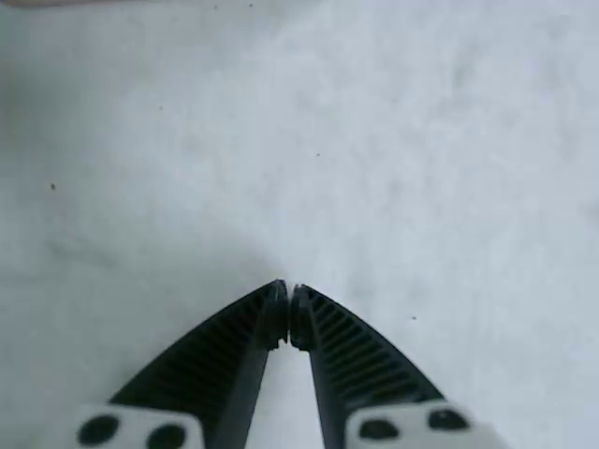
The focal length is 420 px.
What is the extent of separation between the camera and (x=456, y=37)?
0.498 feet

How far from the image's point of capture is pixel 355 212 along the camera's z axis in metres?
0.142

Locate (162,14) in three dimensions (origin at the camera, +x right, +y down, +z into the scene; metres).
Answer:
(-0.048, -0.069, 0.139)

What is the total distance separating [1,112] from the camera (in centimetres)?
13.2

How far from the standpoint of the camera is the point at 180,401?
83mm

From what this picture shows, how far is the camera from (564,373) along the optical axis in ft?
0.472

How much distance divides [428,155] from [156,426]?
0.116 meters

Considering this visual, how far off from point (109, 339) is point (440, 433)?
0.330ft

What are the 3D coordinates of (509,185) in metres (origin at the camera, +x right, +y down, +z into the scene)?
(0.070, -0.014, 0.149)

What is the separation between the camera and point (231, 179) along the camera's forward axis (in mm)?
139

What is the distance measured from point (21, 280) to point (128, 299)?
0.032m

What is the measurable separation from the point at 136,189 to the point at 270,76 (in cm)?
5.8

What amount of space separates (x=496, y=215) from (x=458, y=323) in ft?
0.130

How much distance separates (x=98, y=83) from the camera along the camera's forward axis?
0.136 m

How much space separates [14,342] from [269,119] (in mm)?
104

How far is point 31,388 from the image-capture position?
0.126m

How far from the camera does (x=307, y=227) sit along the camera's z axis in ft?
0.458

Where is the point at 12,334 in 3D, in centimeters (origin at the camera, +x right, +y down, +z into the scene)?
(-8.9, 3.3, 12.6)
